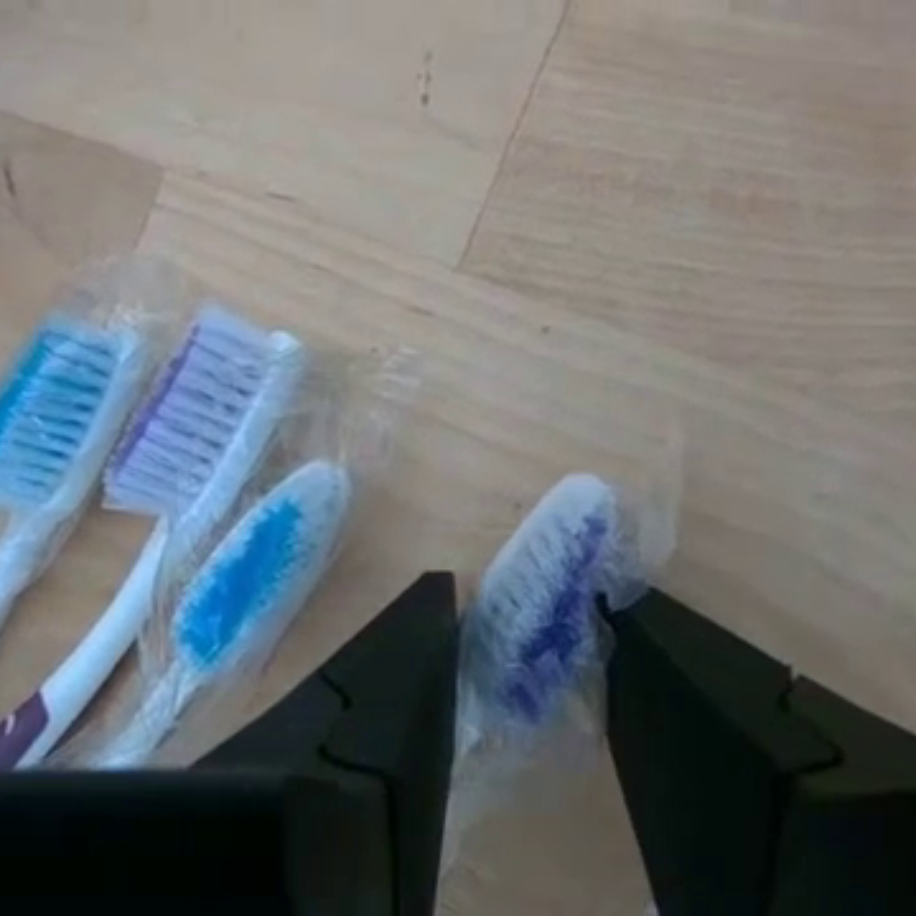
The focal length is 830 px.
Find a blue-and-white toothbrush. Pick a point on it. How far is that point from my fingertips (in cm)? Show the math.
Where the fingertips would meet: at (525, 603), depth ≈ 10.9 cm
Blue-and-white toothbrush: at (250, 586), depth ≈ 11.3 cm
Ahead = object depth − fingertip depth = 11.3 − 10.9 = 0.4 cm
Right of the fingertips ≈ -3.7 cm
Down from the fingertips ≈ -0.2 cm
Distance = √(ahead² + right² + down²) = √(0.4² + (-3.7)² + (-0.2)²) = 3.7 cm
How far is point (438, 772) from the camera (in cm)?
8.1
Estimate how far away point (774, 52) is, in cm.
11.0
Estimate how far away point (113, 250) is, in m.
0.131
